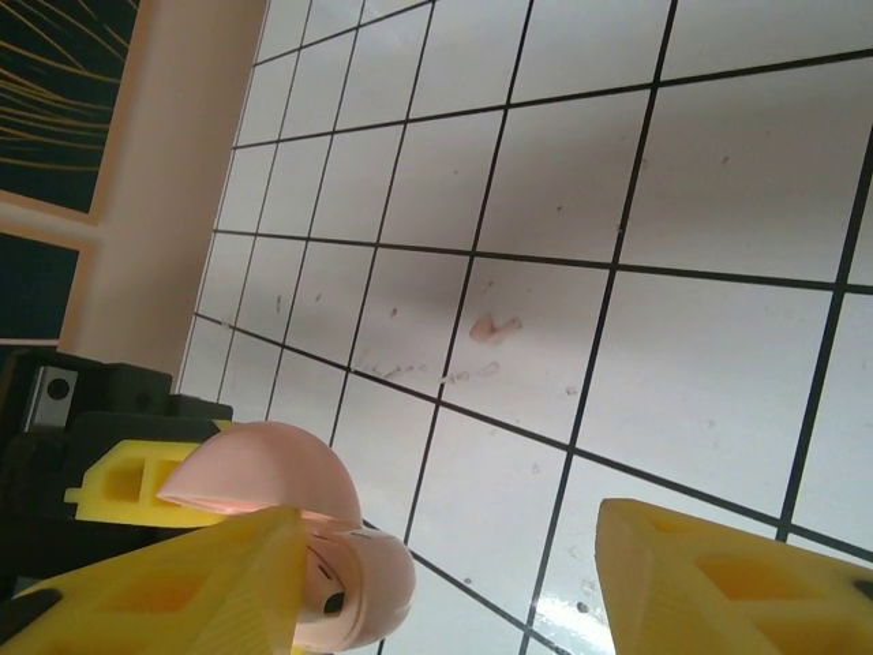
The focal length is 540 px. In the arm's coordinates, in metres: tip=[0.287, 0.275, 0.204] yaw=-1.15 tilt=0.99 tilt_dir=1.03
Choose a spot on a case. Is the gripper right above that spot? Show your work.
Case: pixel (359, 583)
Going straight down, the gripper lands at: (745, 503)
Gap right in the image ≈ -0.016 m
Gap up in the image ≈ -0.009 m
Image right, in the arm's axes = (cos(yaw), sin(yaw)) = (cos(-1.15), sin(-1.15)) = (0.408, -0.913)
Image up, in the arm's axes = (-sin(yaw), cos(yaw)) = (0.913, 0.408)
Move = gap right * image right + gap up * image up = -0.016 * (0.408, -0.913) + (-0.009) * (0.913, 0.408) = (-0.015, 0.011) m
Target = tip + move = (0.287, 0.275) + (-0.015, 0.011) = (0.272, 0.286) m
Length of the move = sqrt((-0.015)^2 + 0.011^2) = 0.019 m
Lined up (within 0.02 m)? 0.019 < 0.02, so yes
